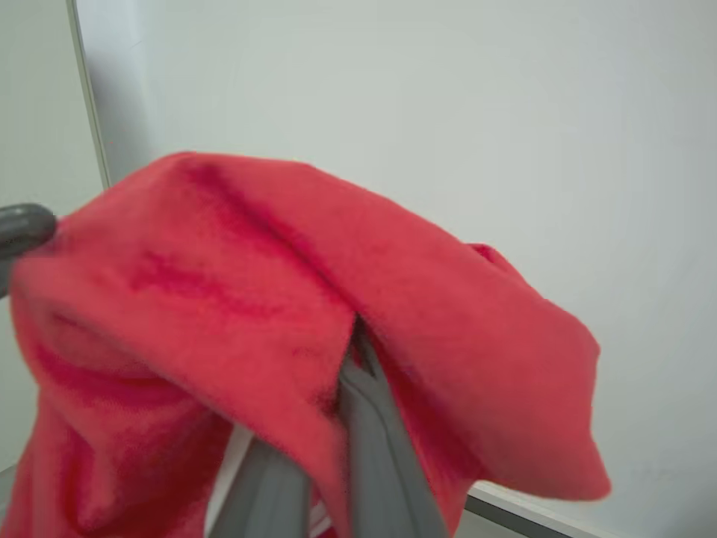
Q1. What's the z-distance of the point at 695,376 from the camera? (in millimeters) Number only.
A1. 418

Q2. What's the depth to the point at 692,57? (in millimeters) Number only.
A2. 354

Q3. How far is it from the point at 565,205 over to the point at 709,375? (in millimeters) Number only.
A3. 255

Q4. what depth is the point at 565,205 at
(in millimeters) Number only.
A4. 443

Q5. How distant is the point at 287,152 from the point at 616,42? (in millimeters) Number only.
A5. 454

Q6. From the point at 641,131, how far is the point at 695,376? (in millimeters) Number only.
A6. 286

